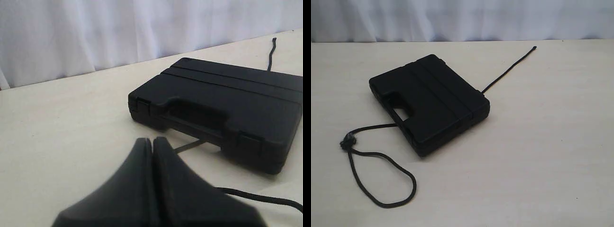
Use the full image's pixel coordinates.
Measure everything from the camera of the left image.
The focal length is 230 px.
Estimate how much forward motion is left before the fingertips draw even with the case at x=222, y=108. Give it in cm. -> Looking down the gripper's axis, the fingertips are behind the case at x=222, y=108 by 23.1 cm.
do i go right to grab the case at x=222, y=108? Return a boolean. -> true
